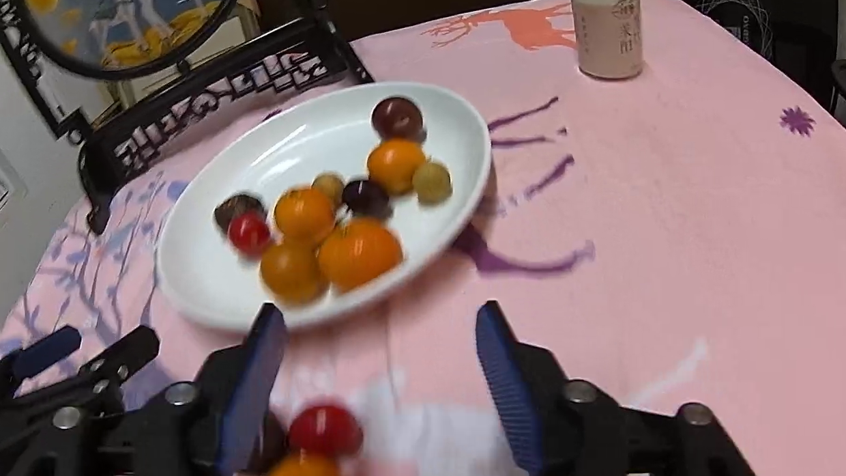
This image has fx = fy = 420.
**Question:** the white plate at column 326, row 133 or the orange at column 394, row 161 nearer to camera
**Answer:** orange

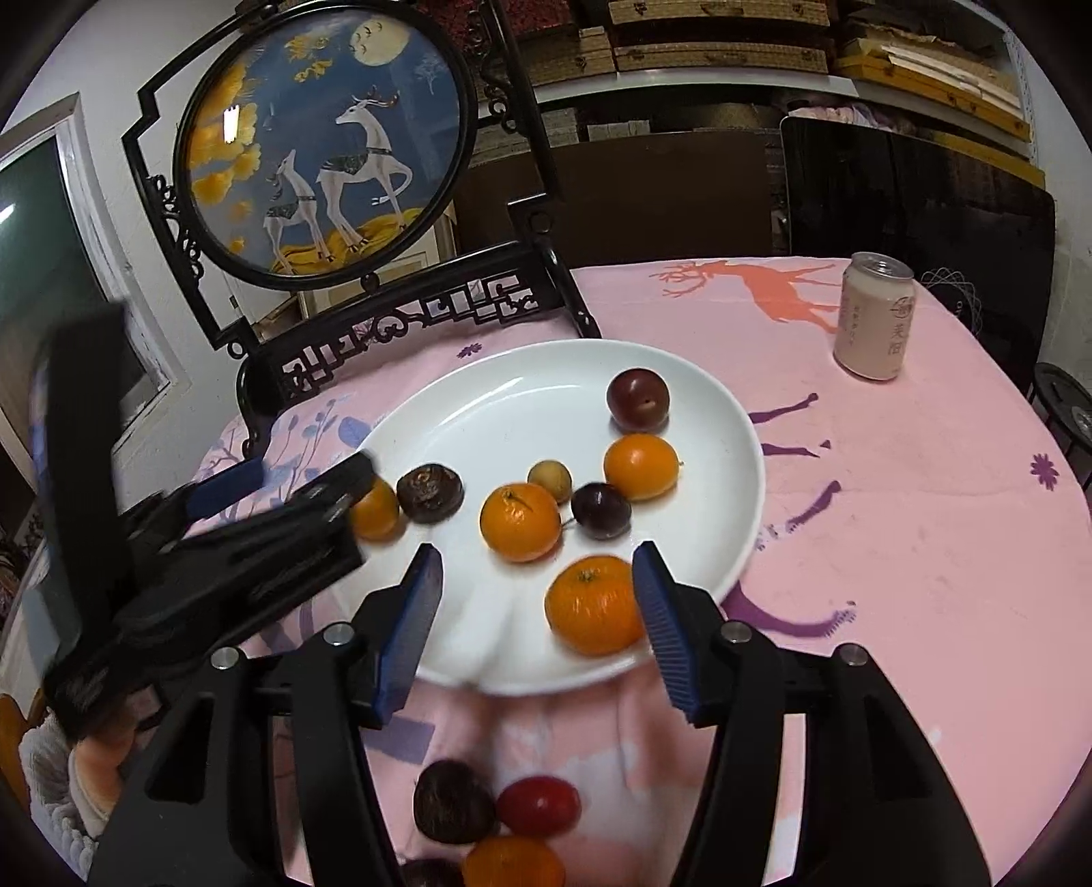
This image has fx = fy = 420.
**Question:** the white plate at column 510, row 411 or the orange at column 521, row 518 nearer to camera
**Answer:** orange

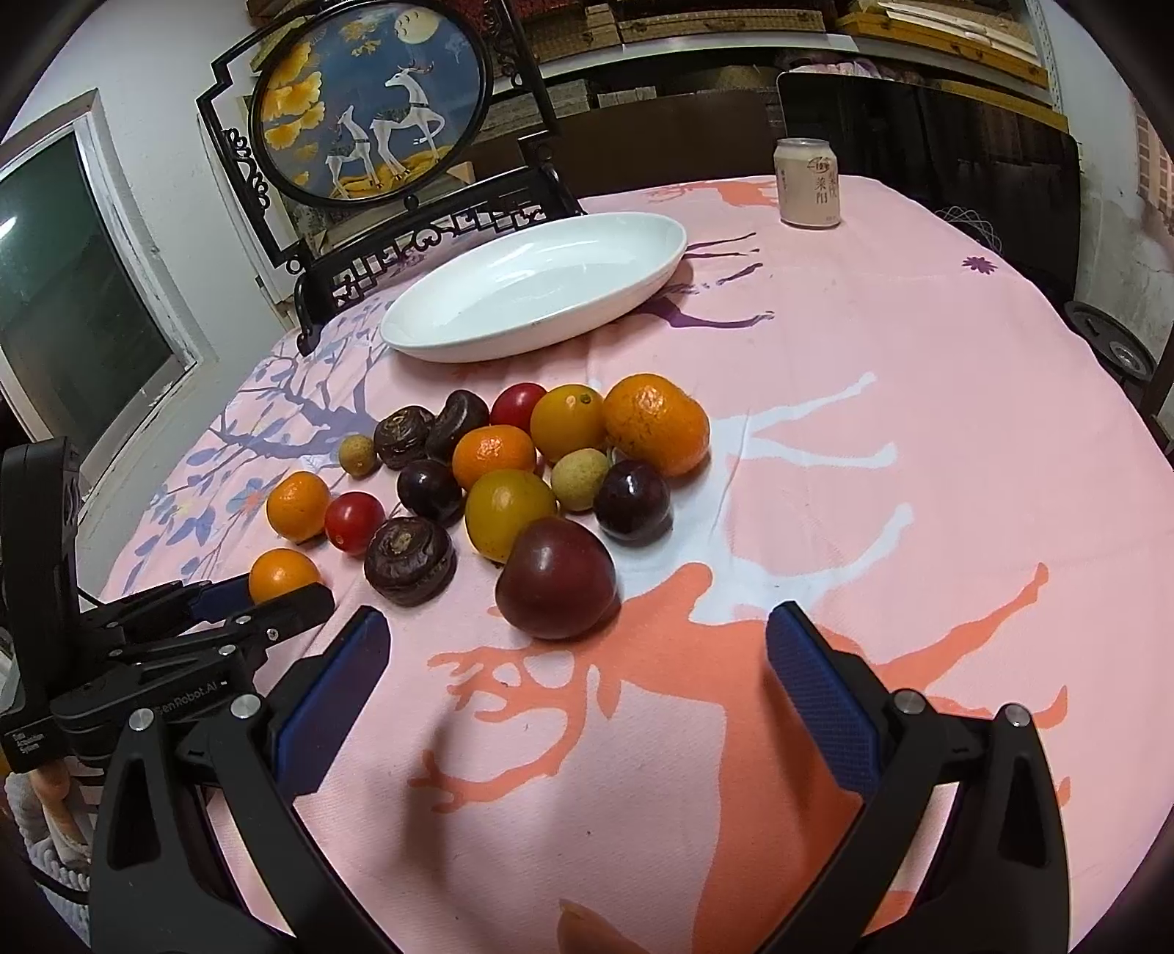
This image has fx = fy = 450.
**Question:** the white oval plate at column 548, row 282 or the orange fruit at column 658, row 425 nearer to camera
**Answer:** orange fruit

